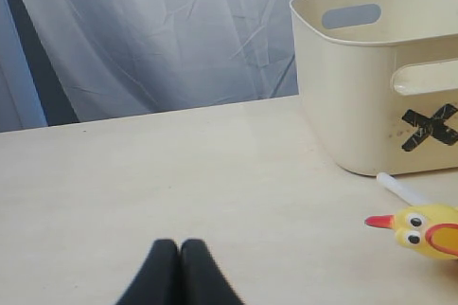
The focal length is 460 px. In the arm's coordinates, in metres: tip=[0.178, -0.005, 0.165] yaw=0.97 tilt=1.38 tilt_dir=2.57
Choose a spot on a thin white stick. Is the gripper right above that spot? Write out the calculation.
Thin white stick: at (386, 180)
Spot straight below the gripper: below the image
Error right in the image ≈ 0.180 m
Error up in the image ≈ 0.288 m
Image right, in the arm's axes = (cos(yaw), sin(yaw)) = (cos(0.97), sin(0.97)) = (0.565, 0.825)
Image up, in the arm's axes = (-sin(yaw), cos(yaw)) = (-0.825, 0.565)
Move = error right × image right + error up × image up = 0.180 × (0.565, 0.825) + 0.288 × (-0.825, 0.565) = (-0.136, 0.311) m
New position = tip + move = (0.178, -0.005) + (-0.136, 0.311) = (0.042, 0.306) m
Length of the move = √((-0.136)² + 0.311²) = 0.339 m
Lined up (within 0.02 m)? 0.339 ≥ 0.02, so no
